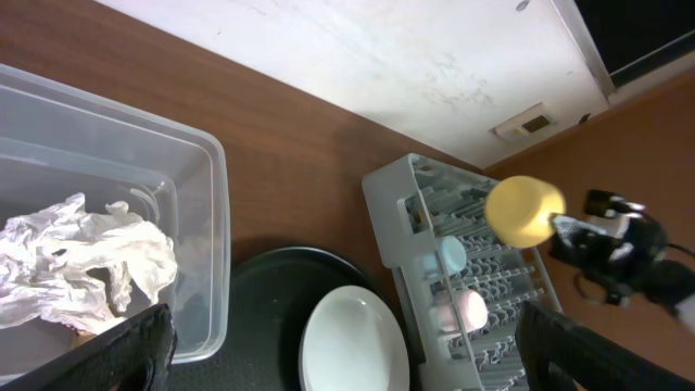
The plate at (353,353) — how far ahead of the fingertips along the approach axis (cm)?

Approx. 25.1 centimeters.

